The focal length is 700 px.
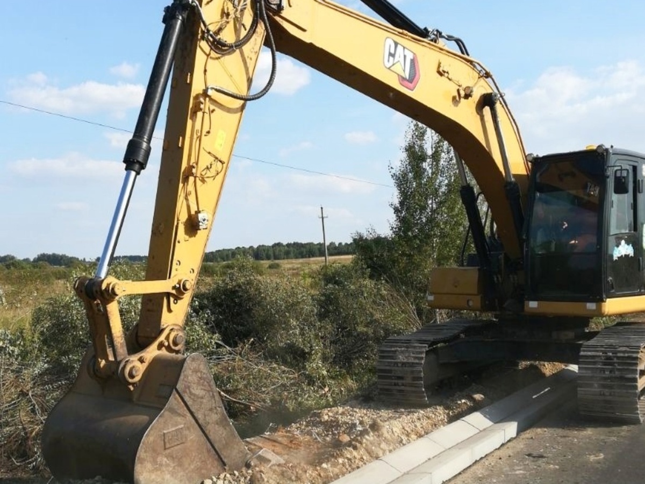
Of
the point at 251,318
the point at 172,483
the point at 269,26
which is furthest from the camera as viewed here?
the point at 251,318

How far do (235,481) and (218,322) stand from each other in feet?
21.8

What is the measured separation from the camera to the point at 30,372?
7711 millimetres

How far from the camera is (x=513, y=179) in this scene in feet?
27.3

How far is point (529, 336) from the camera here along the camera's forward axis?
8.50 metres

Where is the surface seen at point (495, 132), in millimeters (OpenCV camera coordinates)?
(2024, -1288, 8156)

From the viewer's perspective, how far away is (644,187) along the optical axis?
8.09 m

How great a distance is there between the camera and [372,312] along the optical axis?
12273 mm

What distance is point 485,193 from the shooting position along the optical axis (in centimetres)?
851

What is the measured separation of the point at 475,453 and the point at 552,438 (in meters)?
1.17

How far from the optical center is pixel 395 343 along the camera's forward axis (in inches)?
320

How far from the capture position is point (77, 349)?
8.77 m

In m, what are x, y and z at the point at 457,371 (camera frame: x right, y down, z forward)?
(1.67, 1.60, 8.63)

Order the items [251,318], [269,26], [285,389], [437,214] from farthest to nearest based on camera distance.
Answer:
[437,214], [251,318], [285,389], [269,26]

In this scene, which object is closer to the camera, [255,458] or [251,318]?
[255,458]

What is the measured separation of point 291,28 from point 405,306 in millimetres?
8197

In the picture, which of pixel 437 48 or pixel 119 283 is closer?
pixel 119 283

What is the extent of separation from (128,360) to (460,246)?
421 inches

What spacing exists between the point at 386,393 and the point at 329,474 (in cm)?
264

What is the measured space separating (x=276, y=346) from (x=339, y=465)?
525 centimetres

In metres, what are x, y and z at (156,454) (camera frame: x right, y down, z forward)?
(-1.04, 1.33, 4.35)

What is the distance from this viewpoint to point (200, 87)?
5.08 metres

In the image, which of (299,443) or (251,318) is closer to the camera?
(299,443)
